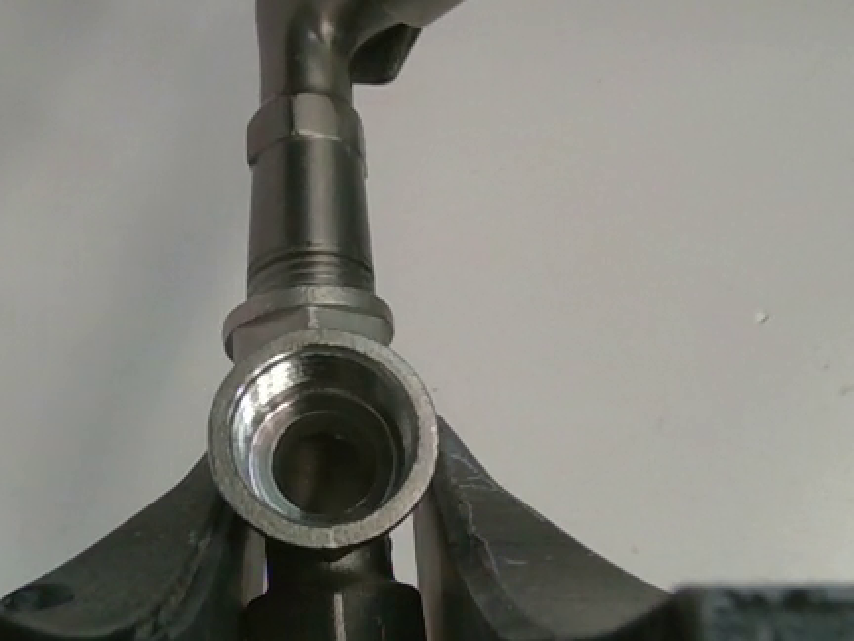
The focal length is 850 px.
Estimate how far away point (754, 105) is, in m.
0.348
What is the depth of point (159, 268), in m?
0.391
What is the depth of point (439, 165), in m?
0.373
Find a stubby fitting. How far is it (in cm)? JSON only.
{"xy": [321, 416], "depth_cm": 12.0}
